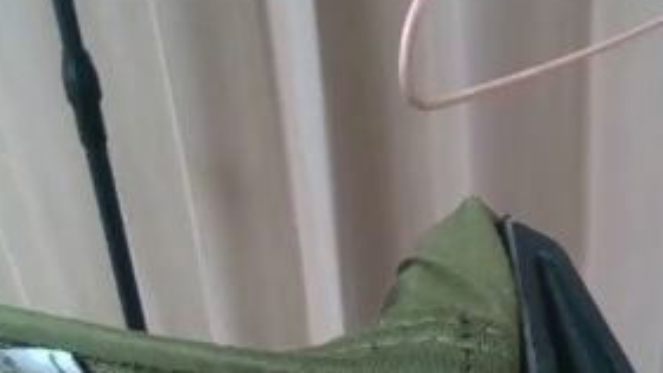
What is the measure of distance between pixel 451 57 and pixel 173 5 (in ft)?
0.83

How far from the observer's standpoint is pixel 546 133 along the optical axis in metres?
0.63

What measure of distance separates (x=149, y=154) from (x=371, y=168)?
13.61 inches

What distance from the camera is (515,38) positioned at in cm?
62.8

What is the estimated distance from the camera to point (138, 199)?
1003mm

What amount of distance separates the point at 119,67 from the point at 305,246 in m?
0.30

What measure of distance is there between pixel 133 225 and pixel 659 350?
2.153ft

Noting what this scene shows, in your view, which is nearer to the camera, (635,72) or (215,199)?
(635,72)

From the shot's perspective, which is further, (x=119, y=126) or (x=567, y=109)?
(x=119, y=126)

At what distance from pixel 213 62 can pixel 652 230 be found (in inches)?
17.29

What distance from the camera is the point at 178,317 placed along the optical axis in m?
1.07

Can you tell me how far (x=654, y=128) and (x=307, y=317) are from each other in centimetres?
46.3

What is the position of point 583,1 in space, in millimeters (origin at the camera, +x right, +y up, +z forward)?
(194, 142, 586)

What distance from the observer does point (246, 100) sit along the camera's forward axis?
31.76 inches

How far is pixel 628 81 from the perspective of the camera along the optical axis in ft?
1.98

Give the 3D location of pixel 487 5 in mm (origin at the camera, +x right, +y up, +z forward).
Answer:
(129, 147, 636)

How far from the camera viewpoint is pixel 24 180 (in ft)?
3.49

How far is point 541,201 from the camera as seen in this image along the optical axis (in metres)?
0.66

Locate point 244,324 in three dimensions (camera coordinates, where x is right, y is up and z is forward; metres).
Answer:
(-0.095, -0.154, 0.860)

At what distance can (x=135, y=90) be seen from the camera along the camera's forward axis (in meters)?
0.95

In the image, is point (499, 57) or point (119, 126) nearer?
point (499, 57)
